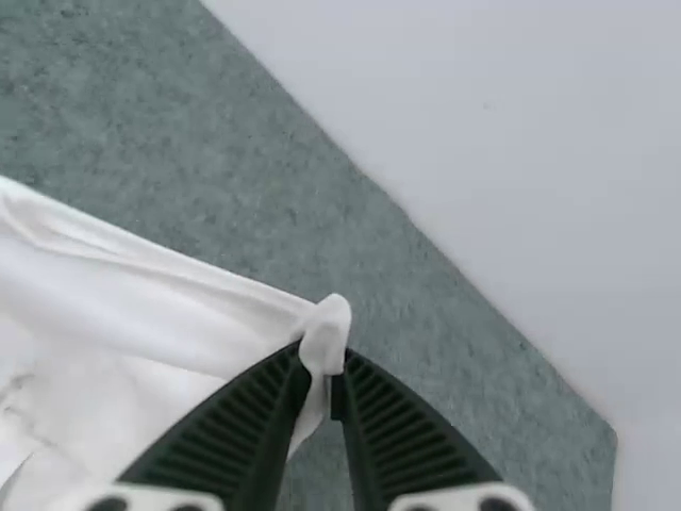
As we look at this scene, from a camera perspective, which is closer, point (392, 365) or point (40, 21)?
point (40, 21)

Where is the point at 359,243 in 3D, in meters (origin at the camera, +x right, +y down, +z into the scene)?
(0.007, -0.011, 0.408)

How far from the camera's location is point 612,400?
1.681 feet

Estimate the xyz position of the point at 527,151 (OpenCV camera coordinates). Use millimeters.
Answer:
(136, -81, 372)

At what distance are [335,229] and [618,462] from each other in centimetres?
39.3

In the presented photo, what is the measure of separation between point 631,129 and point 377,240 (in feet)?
0.674

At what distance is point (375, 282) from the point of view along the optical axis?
406 millimetres

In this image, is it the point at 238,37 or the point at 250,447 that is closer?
the point at 250,447

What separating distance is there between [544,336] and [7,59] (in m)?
0.500

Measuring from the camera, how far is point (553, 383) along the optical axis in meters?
0.516

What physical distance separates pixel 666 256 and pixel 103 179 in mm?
407

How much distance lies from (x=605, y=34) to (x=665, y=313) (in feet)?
0.790

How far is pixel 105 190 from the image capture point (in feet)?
0.969

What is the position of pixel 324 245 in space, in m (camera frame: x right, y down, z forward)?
(-0.021, -0.009, 0.385)

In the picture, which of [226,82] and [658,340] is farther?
[658,340]

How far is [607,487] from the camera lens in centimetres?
50.9

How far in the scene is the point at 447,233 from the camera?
463mm

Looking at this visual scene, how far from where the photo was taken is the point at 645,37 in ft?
0.952

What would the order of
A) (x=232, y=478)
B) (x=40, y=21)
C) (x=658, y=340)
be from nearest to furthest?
(x=232, y=478)
(x=40, y=21)
(x=658, y=340)

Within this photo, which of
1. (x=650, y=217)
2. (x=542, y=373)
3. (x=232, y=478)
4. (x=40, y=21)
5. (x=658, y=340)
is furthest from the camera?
(x=542, y=373)

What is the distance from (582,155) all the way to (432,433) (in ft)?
1.059

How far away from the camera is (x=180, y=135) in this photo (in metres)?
0.336

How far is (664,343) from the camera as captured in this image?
1.405 feet
